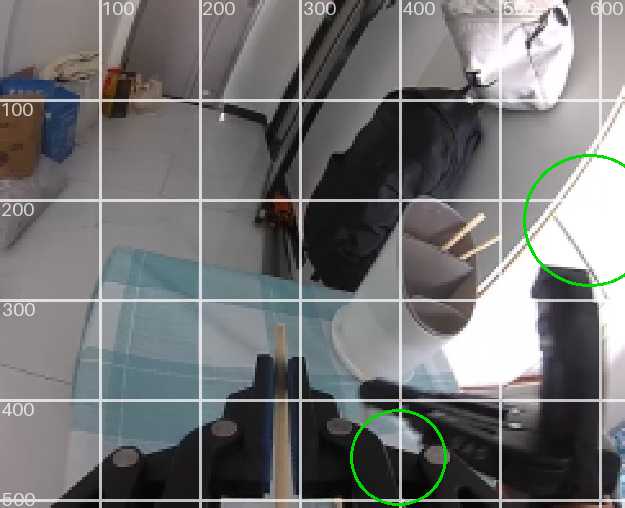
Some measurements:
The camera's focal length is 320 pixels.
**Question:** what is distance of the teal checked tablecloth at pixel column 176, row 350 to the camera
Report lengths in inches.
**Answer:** 9.5

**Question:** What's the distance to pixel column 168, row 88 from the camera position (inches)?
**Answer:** 79.5

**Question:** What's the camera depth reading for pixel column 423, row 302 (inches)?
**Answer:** 10.9

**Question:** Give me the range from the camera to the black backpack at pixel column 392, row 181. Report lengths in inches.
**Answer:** 20.6

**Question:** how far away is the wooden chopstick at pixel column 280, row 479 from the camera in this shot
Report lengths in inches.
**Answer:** 4.3

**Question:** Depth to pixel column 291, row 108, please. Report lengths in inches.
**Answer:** 77.8

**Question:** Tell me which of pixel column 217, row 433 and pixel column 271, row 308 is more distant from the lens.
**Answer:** pixel column 271, row 308

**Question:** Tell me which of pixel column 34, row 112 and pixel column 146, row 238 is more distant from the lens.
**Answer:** pixel column 146, row 238

